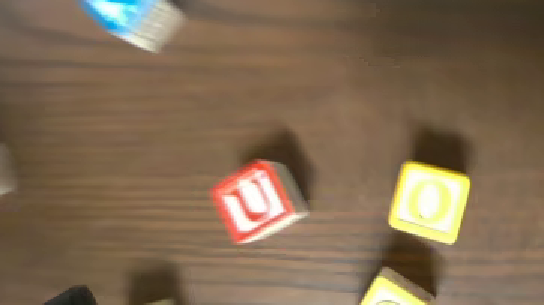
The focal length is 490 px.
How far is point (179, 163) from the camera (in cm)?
27.2
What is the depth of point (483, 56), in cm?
24.9
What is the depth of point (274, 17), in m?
0.273
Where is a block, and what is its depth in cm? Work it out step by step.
Location: (262, 205)
Endpoints: (241, 170), (275, 232)
Apparent size = √((275 - 241)² + (232 - 170)²) = 71 px
Physical size ≈ 3.3 cm
Distance from the camera = focal length × physical size / apparent size = 490 × 3.3 / 71 = 22.8 cm
